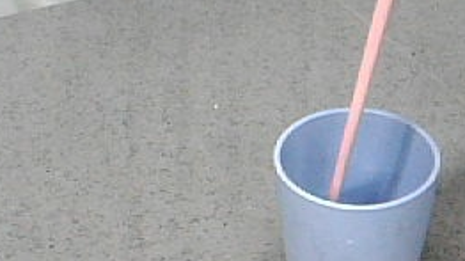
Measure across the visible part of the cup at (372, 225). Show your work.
True span ≈ 6.8 cm
Opposite edges: (283, 225), (428, 225)
Span in pixels = 428 − 283 = 145 px
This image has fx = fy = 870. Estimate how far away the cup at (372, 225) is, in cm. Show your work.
Distance = focal length × true span / span in pixels = 870 × 6.8 / 145 = 40.8 cm
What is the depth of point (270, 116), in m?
0.618
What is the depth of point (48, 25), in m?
0.707
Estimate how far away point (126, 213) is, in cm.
54.0
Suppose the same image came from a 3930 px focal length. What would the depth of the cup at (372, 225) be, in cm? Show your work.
Distance = focal length × true span / span in pixels = 3930 × 6.8 / 145 = 184.3 cm
